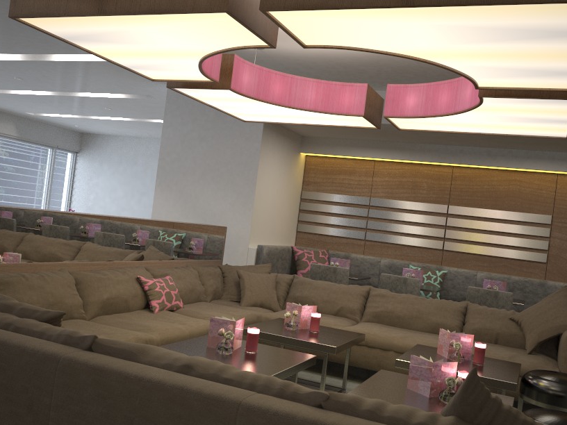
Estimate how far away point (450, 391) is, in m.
2.693
